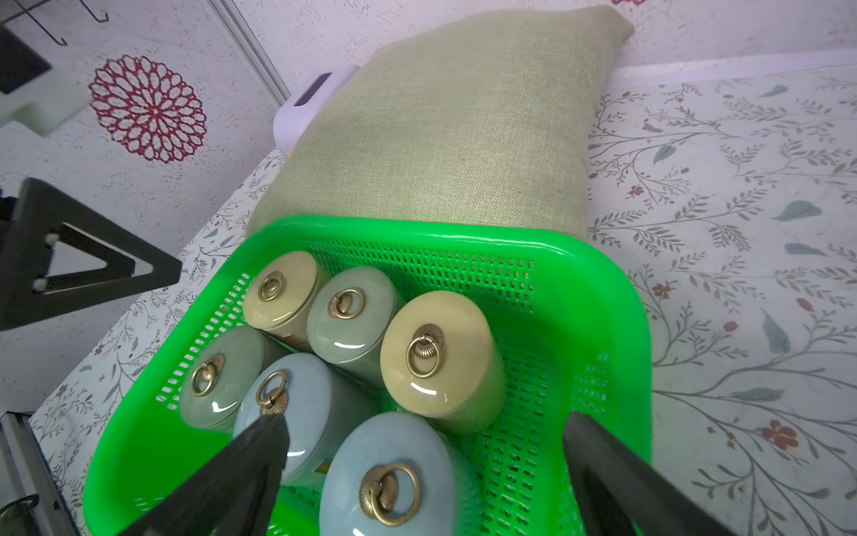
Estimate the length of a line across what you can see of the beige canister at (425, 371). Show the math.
Actual size ≈ 7.5 cm
Endpoints: (386, 387), (495, 345)
Size in the image = √((495 − 386)² + (387 − 345)²) = 117 px
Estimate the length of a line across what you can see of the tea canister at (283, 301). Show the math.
Actual size ≈ 7.9 cm
Endpoints: (274, 335), (297, 251)
Size in the image = √((297 − 274)² + (335 − 251)²) = 87 px
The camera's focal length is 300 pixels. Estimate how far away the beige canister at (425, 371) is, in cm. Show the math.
Distance from the camera = focal length × actual size ÷ size in the image = 300 × 7.5 ÷ 117 = 19.2 cm
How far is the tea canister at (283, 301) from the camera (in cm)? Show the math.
Distance from the camera = focal length × actual size ÷ size in the image = 300 × 7.9 ÷ 87 = 27.2 cm
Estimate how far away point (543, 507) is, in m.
0.206
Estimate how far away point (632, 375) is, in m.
0.153
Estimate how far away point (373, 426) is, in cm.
18.2
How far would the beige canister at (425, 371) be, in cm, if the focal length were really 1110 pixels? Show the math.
Distance from the camera = focal length × actual size ÷ size in the image = 1110 × 7.5 ÷ 117 = 71.2 cm
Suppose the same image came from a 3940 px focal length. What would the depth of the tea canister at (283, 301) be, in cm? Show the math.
Distance from the camera = focal length × actual size ÷ size in the image = 3940 × 7.9 ÷ 87 = 357.8 cm
